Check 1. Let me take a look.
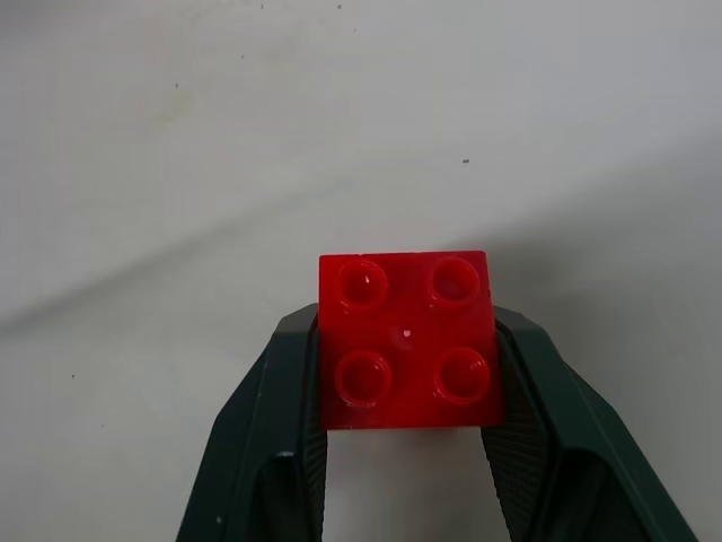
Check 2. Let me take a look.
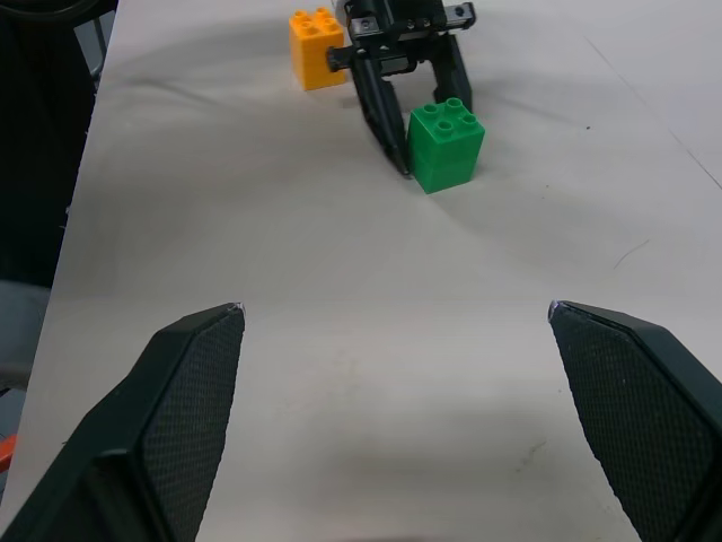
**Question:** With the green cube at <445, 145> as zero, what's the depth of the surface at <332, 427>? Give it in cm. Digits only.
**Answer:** -5.4

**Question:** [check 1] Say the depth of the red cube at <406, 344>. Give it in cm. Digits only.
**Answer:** 7.5

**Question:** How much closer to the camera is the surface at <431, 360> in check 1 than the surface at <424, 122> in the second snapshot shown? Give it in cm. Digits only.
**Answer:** 16.1

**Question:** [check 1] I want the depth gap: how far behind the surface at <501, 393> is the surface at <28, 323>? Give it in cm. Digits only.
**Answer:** 4.2

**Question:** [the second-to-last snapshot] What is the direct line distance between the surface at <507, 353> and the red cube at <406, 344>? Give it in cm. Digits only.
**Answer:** 1.6

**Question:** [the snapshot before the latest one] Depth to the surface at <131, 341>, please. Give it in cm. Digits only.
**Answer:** 11.2

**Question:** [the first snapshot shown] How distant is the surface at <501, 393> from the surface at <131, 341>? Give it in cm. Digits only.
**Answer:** 8.9

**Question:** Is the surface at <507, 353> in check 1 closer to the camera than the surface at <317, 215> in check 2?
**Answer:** yes

